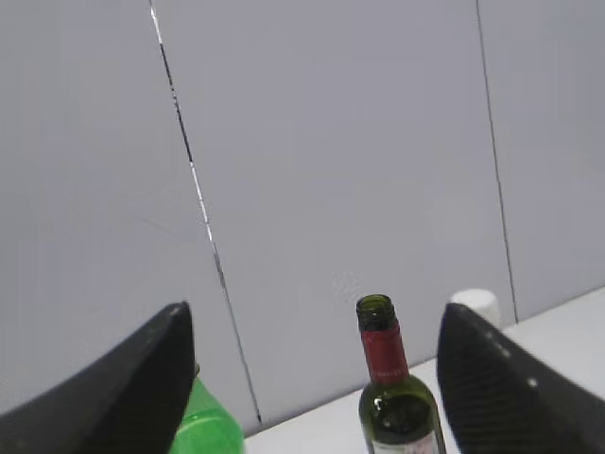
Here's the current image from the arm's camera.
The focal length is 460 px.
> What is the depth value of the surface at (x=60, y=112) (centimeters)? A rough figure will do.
It's 46 centimeters away.
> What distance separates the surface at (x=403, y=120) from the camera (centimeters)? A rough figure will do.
57 centimeters.
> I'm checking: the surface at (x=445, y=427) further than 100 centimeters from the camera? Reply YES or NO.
NO
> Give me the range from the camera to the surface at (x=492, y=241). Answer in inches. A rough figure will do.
26 inches from the camera.
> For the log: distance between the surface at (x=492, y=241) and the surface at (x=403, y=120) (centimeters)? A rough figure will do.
approx 22 centimeters
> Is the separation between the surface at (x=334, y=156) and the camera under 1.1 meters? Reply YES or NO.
YES
